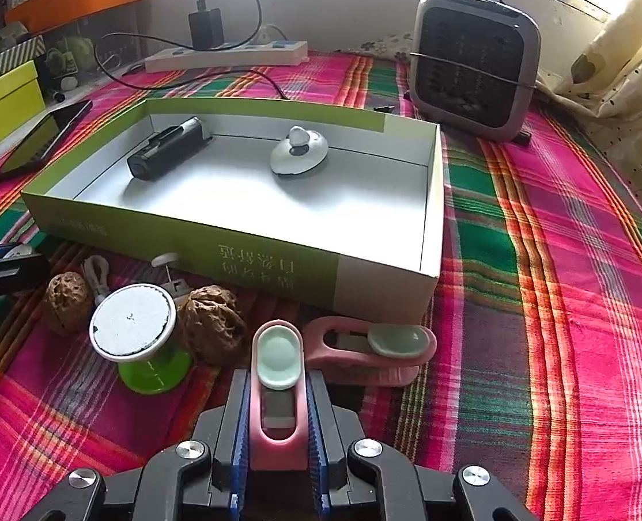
Operator: How far does the point at (48, 243) lie from the point of view of this shot? Round it.
Robot: 18 cm
Operator: Which is the more faraway one, the point at (543, 365) or the point at (203, 187)?
Robot: the point at (203, 187)
Operator: For the point at (87, 129) and the point at (482, 350), how much farther from the camera is the first? Round it.
Robot: 17 cm
Operator: distance from camera to the point at (157, 278)? Round it.
Robot: 16 cm
Operator: Quick one: depth of the point at (276, 378)? Round it.
Robot: 10 cm
